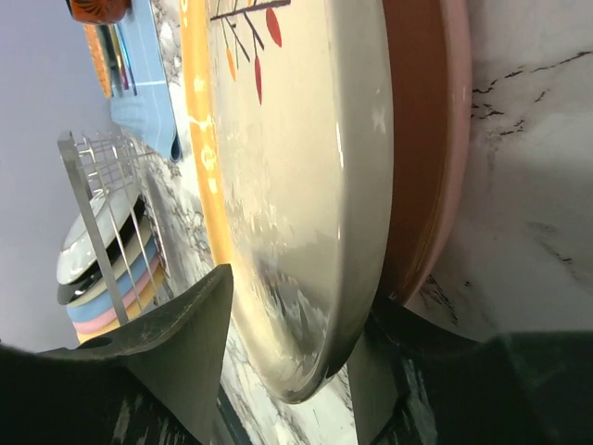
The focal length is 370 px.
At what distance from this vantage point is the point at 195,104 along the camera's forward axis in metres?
0.22

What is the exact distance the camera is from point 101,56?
2.106 feet

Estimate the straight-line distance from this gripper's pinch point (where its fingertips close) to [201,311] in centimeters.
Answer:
5.3

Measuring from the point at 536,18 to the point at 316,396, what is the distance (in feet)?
0.77

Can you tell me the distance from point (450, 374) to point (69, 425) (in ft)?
0.17

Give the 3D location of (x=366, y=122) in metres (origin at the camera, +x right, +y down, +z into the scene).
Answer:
(0.013, -0.020, 0.070)

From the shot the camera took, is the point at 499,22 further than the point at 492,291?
No

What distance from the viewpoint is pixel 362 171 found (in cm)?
7.3

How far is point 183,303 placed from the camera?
10.2cm

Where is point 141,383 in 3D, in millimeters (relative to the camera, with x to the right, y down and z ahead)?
(-28, 28, 64)

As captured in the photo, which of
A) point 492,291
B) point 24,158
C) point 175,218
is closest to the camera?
point 492,291

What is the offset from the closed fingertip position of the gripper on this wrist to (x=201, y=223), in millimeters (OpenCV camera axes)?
(-100, -20, 246)

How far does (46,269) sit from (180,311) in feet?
3.31

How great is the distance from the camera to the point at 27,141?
0.80 meters

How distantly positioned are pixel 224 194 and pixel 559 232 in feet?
0.58

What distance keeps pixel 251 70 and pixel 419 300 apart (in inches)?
4.36

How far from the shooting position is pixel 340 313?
90 millimetres

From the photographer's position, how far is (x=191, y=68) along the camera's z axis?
211 mm

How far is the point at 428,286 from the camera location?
0.12m

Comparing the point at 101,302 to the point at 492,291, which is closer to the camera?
the point at 492,291

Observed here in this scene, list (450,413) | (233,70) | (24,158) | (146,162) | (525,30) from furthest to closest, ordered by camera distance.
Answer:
(24,158) > (146,162) > (233,70) > (525,30) > (450,413)

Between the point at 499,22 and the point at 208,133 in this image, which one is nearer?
the point at 499,22

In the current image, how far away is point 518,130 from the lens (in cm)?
8.3

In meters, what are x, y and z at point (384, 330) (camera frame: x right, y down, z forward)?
(0.019, 0.024, 0.081)

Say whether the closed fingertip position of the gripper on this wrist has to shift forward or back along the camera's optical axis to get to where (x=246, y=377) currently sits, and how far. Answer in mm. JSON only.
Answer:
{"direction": "forward", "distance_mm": 274}

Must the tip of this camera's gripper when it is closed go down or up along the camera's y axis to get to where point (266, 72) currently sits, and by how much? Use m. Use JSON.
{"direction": "up", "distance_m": 0.076}

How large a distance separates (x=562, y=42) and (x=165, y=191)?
1.768ft
